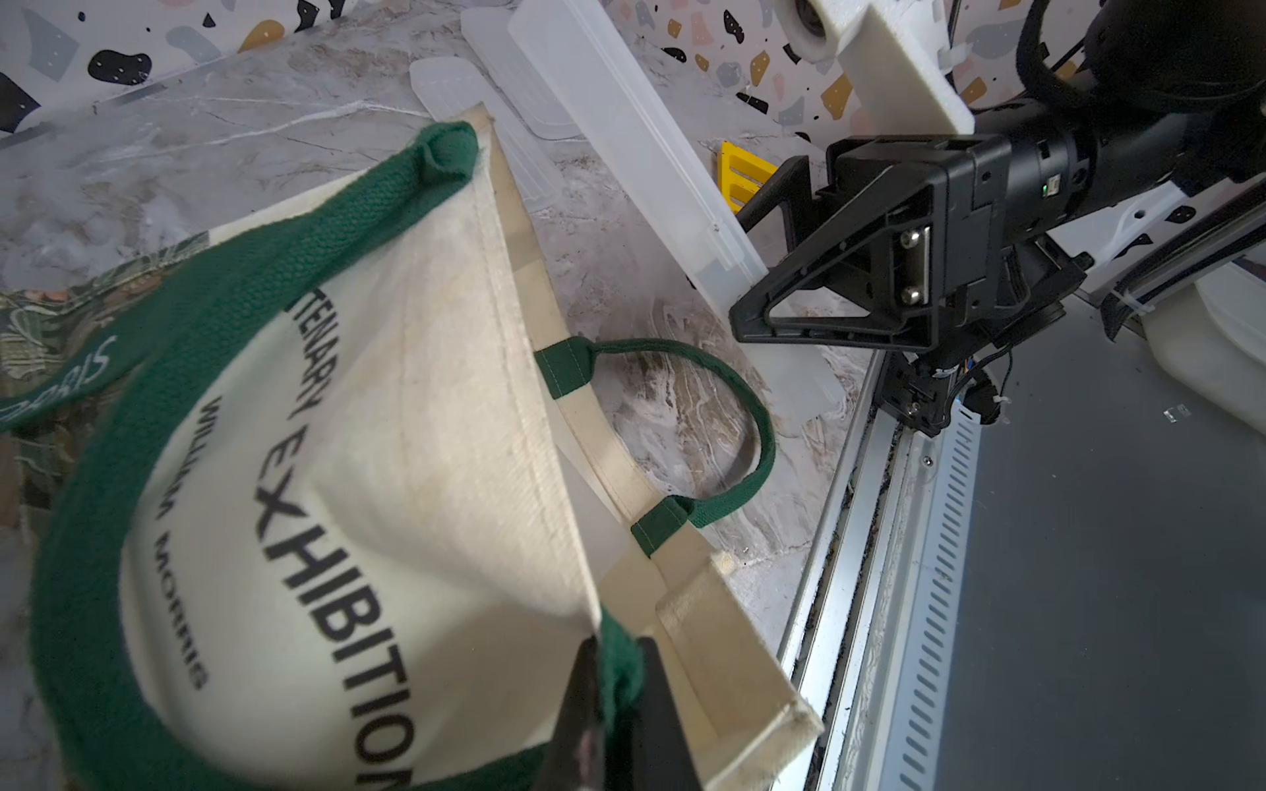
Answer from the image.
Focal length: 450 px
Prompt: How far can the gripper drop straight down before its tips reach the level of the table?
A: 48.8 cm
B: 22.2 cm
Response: B

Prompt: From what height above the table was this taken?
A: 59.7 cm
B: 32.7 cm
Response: B

